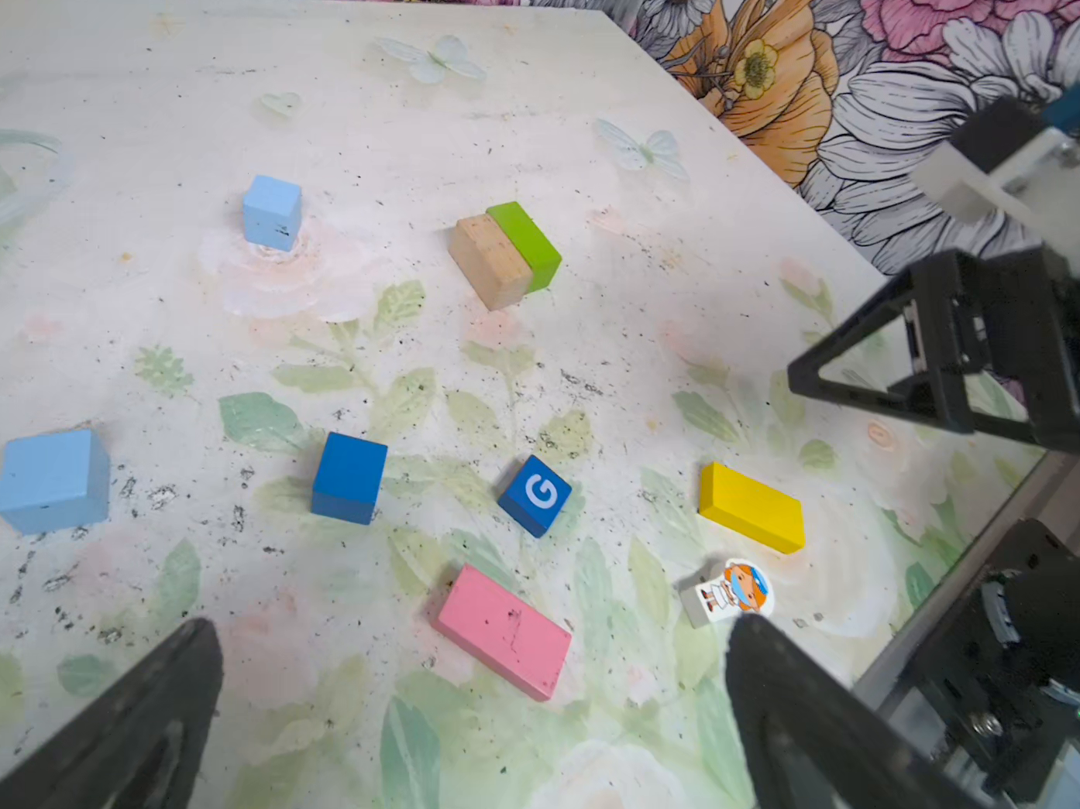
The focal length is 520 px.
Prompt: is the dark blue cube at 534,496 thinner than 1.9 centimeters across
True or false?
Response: False

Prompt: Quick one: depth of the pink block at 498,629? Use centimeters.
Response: Approx. 24.4 centimeters

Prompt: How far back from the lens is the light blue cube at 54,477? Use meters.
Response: Approx. 0.216 meters

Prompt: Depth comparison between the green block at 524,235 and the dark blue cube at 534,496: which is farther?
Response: The green block

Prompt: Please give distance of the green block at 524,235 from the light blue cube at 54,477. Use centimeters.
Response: Approx. 29.5 centimeters

